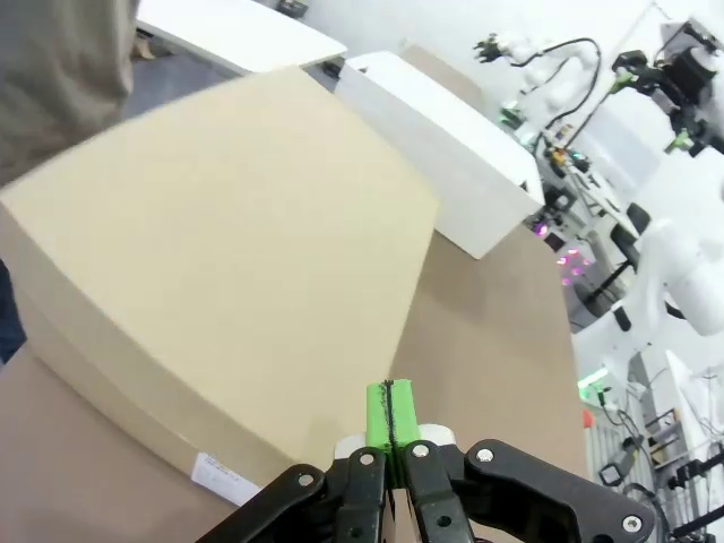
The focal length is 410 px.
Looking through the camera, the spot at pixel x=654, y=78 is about 35 cm away.
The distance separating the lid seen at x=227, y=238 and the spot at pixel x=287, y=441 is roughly 11 cm.
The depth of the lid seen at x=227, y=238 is 21 cm.
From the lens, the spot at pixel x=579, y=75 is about 213 cm away.
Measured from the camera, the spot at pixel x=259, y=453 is 17 cm away.
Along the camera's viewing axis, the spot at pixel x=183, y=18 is 79 cm out.
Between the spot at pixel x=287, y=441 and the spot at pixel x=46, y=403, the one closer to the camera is the spot at pixel x=287, y=441.
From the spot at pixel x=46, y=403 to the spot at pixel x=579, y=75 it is 289 cm.
